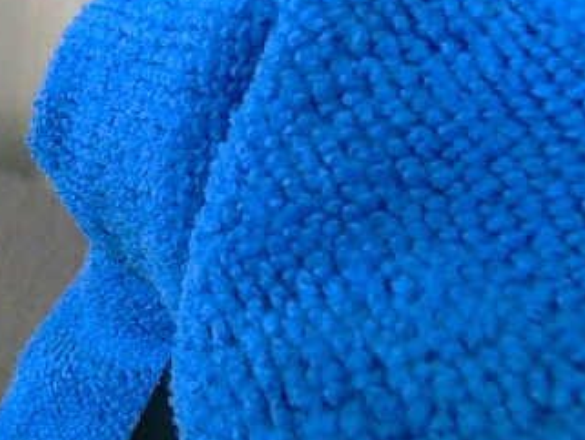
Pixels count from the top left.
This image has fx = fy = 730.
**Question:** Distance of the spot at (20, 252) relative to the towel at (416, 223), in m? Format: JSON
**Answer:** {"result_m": 0.521}

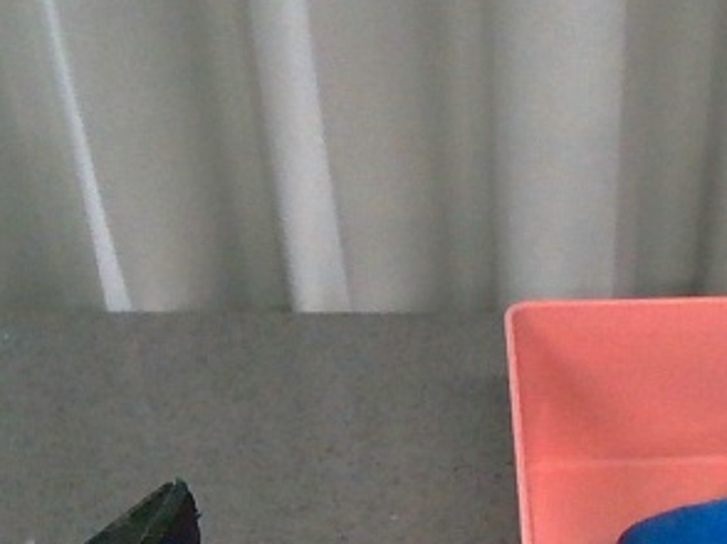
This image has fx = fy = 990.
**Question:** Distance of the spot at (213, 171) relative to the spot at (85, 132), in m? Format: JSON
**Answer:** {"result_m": 0.088}

